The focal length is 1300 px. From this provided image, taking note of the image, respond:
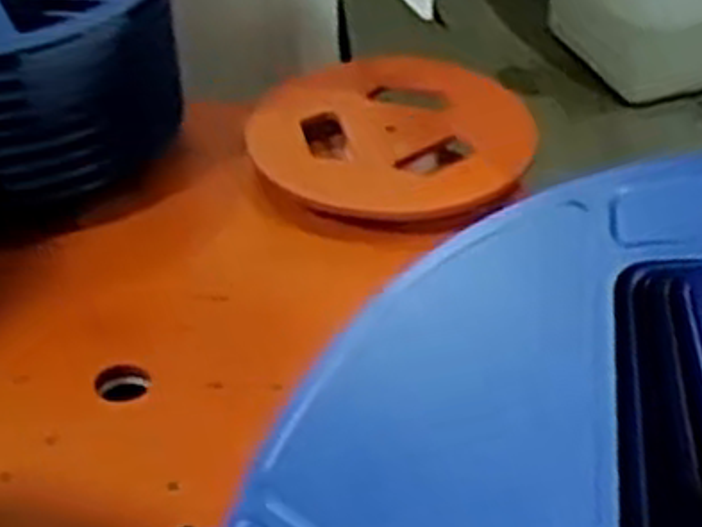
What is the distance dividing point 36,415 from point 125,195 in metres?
0.273

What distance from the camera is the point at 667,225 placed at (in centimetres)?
36.7

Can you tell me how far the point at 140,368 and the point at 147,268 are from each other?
0.118 meters

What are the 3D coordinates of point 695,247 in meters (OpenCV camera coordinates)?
(0.096, -0.004, 0.362)

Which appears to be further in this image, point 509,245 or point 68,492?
point 68,492

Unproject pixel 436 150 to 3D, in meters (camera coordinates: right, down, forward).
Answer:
(0.076, -0.099, 1.161)

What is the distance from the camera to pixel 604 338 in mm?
374

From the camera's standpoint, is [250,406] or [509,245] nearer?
[509,245]

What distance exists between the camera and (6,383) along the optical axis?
3.085 ft

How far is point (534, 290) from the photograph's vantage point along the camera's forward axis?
393mm

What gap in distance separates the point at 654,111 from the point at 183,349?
1.322 m

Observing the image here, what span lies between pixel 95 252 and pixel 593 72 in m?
1.353

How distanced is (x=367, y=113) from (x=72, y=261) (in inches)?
12.20

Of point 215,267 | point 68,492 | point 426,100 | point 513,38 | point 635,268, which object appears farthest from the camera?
point 513,38

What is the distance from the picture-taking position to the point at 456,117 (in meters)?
1.198

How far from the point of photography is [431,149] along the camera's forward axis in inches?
45.60

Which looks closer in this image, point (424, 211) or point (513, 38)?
point (424, 211)

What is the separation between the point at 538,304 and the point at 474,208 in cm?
73.2

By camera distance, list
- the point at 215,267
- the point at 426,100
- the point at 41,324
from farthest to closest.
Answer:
the point at 426,100
the point at 215,267
the point at 41,324

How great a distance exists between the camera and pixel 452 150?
1.164 meters

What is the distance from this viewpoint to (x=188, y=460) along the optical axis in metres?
0.926

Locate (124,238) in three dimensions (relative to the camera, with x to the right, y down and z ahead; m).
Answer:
(-0.193, -0.021, 1.118)

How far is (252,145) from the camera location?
116.9cm
